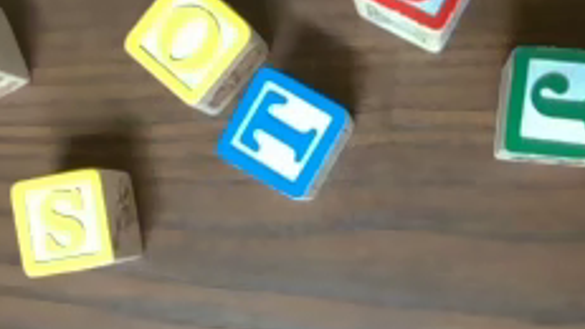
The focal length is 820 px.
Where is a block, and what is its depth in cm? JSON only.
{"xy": [198, 46], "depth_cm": 24.5}
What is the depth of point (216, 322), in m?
0.277
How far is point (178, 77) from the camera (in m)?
0.246
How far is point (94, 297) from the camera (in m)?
0.285
